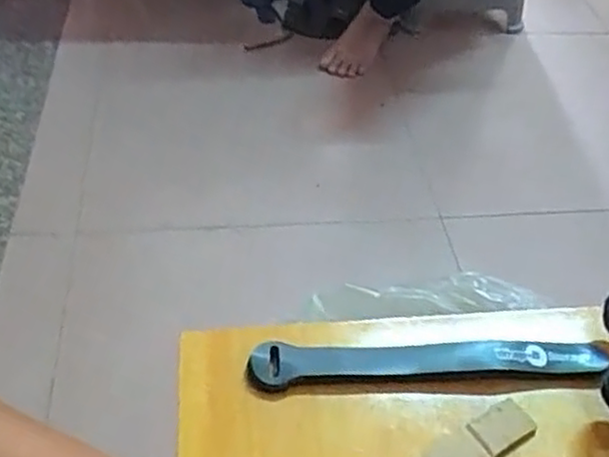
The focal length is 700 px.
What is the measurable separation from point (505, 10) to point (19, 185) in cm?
124.6

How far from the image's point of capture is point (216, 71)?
63.61 inches

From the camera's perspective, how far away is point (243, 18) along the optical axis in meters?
1.801

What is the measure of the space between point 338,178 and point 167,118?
400 mm

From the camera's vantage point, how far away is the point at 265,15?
5.843ft

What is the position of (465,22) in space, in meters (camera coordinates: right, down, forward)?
(0.410, -0.525, 1.752)

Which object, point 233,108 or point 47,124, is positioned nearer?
point 47,124

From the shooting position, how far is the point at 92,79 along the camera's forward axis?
1538mm

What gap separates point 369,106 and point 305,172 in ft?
0.747

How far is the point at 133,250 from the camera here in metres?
1.150

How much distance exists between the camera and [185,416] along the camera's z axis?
1.230ft

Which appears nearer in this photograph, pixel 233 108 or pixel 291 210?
pixel 291 210

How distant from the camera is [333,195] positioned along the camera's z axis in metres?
1.375

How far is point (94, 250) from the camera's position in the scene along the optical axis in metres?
1.148

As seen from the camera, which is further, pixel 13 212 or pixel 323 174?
pixel 323 174

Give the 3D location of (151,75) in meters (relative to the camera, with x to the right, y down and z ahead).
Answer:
(-0.349, -0.350, 1.597)

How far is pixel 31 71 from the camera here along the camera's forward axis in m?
1.489

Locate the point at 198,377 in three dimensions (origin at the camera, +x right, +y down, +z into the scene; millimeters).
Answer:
(-57, 80, 383)

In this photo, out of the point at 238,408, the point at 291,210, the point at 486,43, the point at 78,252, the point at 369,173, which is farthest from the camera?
the point at 486,43

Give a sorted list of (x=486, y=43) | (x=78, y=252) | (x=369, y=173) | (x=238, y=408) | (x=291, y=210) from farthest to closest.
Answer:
(x=486, y=43), (x=369, y=173), (x=291, y=210), (x=78, y=252), (x=238, y=408)

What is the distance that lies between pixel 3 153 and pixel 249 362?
1062mm

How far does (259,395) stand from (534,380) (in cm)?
15.2

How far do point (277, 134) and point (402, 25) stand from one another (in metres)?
0.452
